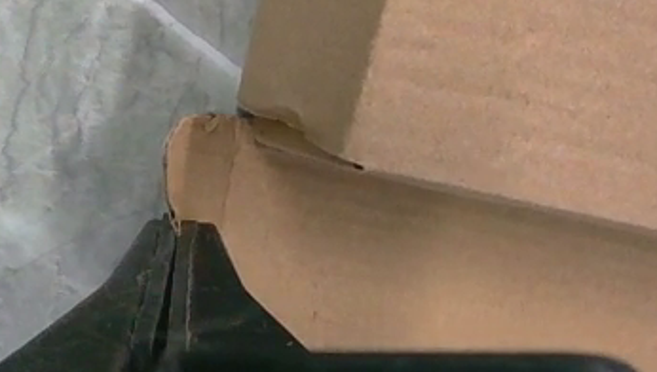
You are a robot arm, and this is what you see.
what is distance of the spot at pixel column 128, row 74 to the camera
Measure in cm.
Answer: 15.5 cm
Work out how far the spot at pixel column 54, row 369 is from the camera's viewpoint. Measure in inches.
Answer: 3.1 in
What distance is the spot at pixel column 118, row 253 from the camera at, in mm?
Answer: 165 mm
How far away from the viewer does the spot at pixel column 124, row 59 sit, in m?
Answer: 0.154 m
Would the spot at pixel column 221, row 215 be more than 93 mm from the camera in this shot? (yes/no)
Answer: yes
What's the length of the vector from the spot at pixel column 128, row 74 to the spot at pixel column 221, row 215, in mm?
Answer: 34 mm
